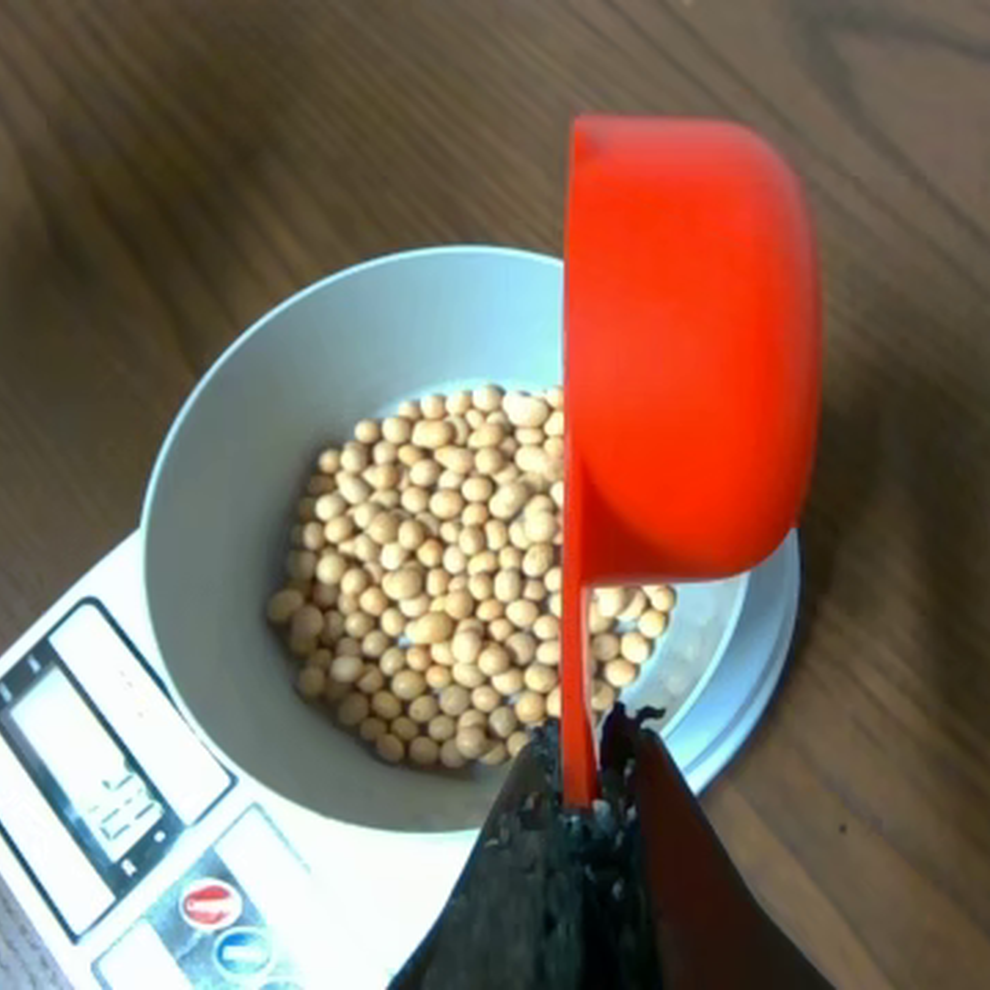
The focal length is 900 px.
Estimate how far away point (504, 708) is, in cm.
19.8
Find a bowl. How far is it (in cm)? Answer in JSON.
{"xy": [430, 320], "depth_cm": 20.7}
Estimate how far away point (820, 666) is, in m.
0.241
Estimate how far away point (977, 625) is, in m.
0.242
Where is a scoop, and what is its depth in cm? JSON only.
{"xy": [688, 232], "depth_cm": 9.9}
